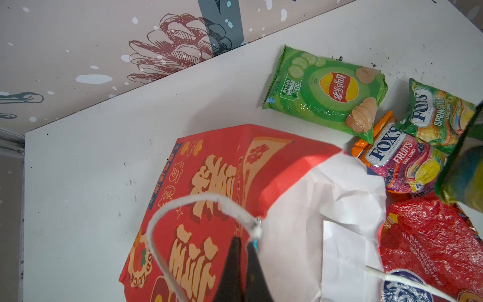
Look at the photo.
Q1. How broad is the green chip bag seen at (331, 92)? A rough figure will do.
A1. 21 cm or so.

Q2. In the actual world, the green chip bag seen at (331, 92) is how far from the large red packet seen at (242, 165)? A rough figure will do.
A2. Best guess: 30 cm.

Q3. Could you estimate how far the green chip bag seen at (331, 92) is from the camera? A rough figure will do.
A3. 33 cm, roughly.

